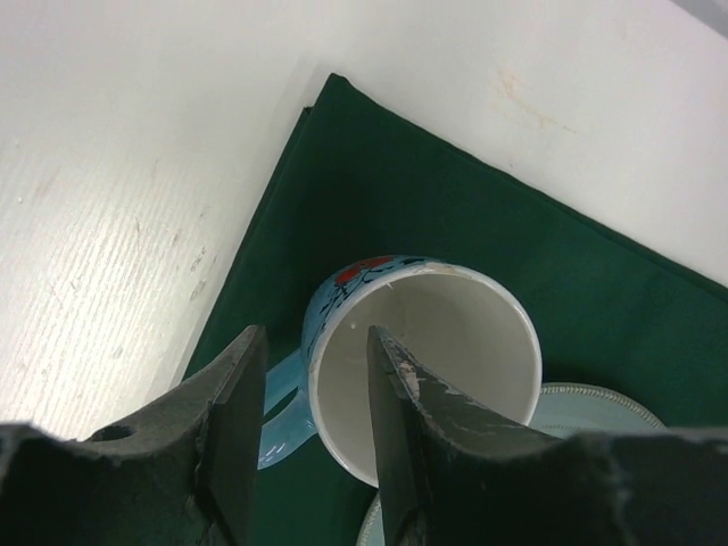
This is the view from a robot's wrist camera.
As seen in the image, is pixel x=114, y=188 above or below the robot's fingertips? above
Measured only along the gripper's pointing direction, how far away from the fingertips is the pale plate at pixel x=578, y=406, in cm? about 3.7 cm
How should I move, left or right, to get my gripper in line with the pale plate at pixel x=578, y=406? right
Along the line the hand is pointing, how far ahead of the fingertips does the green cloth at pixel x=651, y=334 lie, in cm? about 7.9 cm
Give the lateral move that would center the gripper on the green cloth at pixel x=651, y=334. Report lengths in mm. right: 203 mm
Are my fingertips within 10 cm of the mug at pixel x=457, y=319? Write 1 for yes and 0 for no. 1
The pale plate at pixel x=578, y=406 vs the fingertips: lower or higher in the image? lower
